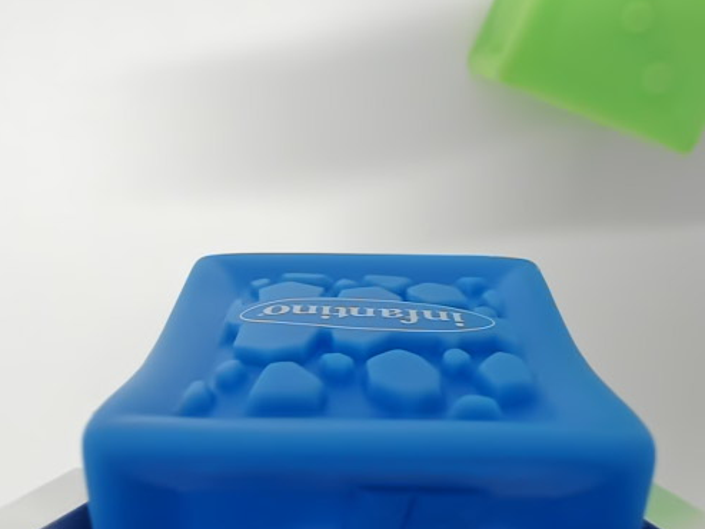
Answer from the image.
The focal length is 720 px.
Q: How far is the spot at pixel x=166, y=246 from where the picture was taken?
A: 25.0 centimeters
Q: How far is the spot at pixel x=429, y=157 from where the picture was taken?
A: 23.7 centimeters
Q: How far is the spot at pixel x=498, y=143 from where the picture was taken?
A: 23.5 centimeters
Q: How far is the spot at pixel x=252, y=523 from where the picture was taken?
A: 7.5 centimeters
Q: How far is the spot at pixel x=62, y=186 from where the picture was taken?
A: 24.5 centimeters
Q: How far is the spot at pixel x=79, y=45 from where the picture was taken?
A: 23.0 centimeters
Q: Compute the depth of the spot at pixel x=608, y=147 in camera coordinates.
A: 23.4 centimeters
